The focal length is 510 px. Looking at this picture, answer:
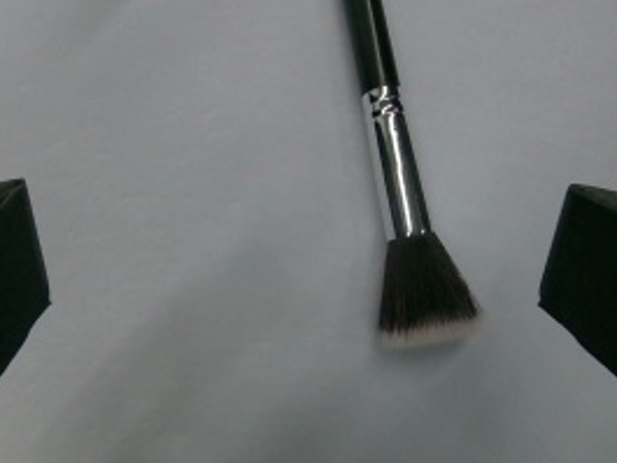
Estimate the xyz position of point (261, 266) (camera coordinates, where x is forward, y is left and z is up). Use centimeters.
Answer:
(15.6, 1.5, -1.1)

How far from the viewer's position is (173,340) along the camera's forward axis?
151mm

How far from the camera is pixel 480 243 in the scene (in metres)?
0.16

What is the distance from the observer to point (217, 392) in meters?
0.15

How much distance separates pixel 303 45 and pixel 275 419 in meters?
0.12

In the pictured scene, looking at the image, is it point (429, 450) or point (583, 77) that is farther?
point (583, 77)

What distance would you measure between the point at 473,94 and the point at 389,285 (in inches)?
2.74

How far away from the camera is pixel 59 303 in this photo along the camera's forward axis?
150 mm

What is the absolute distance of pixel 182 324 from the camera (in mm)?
152

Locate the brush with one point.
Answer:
(406, 212)

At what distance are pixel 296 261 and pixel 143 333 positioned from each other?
0.05 m

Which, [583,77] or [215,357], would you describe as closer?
[215,357]

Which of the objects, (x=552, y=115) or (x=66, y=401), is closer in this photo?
(x=66, y=401)

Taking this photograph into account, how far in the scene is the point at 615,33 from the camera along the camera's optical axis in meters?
0.17

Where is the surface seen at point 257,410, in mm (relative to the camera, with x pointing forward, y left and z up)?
(150, 16, -54)

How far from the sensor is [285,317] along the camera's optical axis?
15.4cm

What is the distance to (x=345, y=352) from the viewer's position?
154 mm

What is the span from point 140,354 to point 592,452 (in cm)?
13.9
